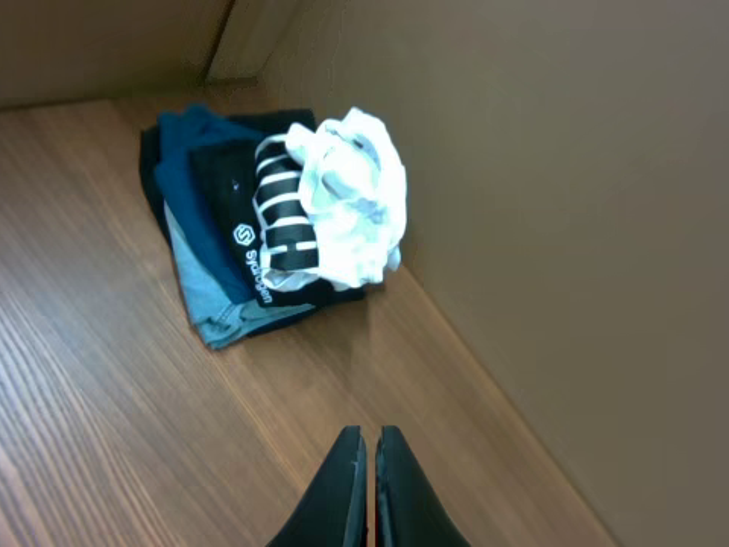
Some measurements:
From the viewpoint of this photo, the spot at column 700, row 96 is 501 mm away.
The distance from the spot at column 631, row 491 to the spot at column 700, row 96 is 556 mm.
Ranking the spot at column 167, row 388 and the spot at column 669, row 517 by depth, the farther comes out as the spot at column 669, row 517.
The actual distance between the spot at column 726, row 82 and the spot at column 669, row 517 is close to 590 mm.
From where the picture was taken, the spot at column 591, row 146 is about 586 mm away.
